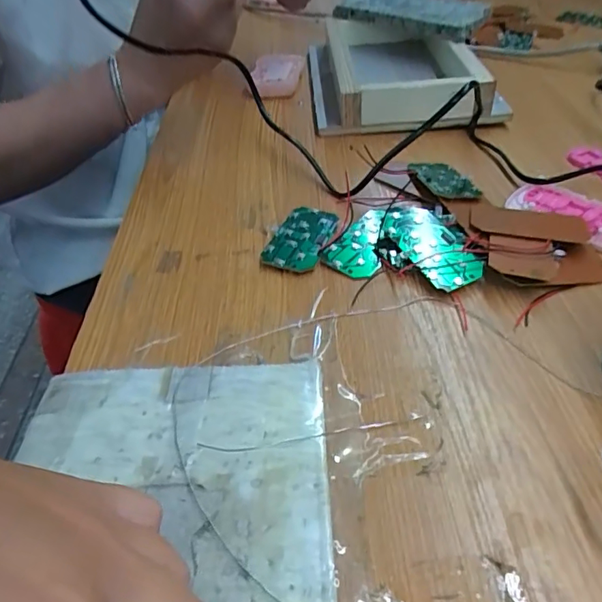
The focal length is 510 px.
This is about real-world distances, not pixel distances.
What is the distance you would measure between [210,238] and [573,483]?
266 millimetres

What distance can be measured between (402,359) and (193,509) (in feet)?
0.425

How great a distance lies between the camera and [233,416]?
244 millimetres

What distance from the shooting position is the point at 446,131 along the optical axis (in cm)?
48.3

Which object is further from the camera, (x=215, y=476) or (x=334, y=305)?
(x=334, y=305)

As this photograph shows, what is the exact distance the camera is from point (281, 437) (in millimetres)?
235

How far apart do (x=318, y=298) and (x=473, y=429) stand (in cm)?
12.0

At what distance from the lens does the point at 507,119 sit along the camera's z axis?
481mm

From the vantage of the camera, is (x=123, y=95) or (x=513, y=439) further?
(x=123, y=95)

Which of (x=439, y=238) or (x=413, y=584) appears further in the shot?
(x=439, y=238)

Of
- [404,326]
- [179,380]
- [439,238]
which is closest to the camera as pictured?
[179,380]

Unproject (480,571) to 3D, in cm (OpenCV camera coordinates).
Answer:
(6.9, 10.3, 19.4)

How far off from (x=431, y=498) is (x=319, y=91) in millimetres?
443

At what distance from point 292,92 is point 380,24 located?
163mm

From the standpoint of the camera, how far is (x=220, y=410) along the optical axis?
0.247 meters

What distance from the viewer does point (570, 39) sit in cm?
72.0

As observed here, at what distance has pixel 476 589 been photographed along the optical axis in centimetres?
19.0

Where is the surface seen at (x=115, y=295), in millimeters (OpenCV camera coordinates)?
(-115, -3, 318)

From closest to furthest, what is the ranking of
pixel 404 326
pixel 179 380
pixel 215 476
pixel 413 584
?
pixel 413 584 → pixel 215 476 → pixel 179 380 → pixel 404 326

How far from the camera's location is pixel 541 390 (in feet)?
0.837

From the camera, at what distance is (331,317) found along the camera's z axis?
301 millimetres

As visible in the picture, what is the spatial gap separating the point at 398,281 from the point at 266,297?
0.084m

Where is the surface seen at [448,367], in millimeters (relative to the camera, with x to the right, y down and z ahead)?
(78, 35, 269)
